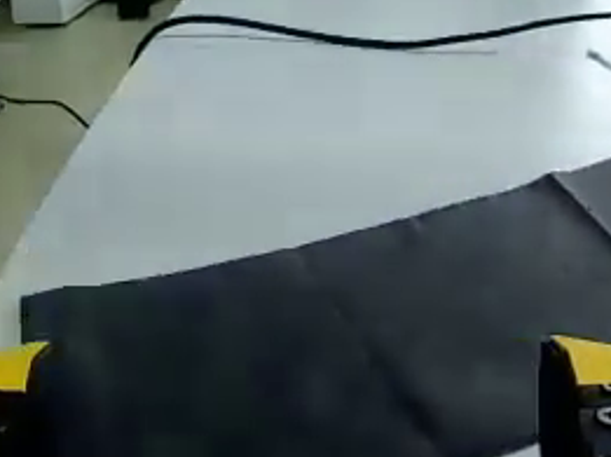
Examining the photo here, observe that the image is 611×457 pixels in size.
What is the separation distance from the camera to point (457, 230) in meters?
0.201

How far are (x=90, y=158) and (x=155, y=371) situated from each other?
131 millimetres

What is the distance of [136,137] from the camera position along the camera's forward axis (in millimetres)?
245

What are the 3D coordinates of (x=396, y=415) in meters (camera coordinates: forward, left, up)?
(0.134, -0.026, -0.055)

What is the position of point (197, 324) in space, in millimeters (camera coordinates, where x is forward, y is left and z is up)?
(156, 35, -32)

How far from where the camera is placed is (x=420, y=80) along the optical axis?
0.335m

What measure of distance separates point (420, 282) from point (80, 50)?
2.746 metres

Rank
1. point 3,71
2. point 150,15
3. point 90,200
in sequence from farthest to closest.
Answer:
point 150,15
point 3,71
point 90,200

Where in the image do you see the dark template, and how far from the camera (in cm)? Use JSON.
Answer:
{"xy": [406, 324], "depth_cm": 16.1}

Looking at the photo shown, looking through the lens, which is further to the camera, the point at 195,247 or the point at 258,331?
the point at 195,247

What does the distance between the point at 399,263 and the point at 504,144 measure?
0.129 meters

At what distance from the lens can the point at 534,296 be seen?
0.172m

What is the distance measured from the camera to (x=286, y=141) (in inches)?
9.93

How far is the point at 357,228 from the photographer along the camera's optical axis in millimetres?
200

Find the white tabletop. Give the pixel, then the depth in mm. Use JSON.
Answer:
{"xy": [312, 113], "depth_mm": 281}

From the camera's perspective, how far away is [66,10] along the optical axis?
271.3cm

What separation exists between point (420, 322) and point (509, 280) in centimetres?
4.4

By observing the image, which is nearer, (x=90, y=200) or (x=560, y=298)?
(x=560, y=298)

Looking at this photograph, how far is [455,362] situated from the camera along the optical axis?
14.9 centimetres
